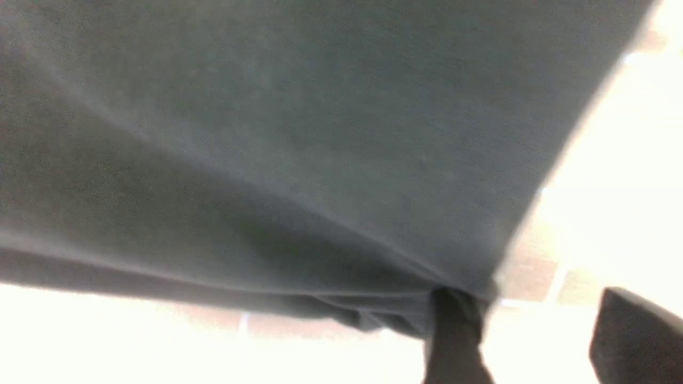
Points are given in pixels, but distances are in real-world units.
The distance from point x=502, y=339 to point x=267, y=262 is 8.8 cm.
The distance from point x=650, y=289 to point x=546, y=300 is 3.3 cm.
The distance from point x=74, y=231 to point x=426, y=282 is 9.8 cm.
